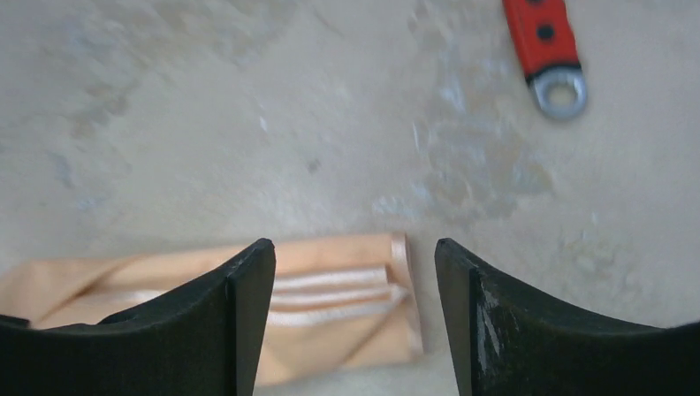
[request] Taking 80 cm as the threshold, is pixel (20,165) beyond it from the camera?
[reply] no
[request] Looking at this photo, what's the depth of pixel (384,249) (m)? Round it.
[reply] 0.25 m
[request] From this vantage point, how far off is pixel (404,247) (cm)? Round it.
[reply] 25 cm
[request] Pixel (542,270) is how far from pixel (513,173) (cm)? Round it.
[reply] 6 cm
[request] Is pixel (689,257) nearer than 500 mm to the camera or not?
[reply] yes
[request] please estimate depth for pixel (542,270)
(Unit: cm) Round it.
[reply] 23 cm
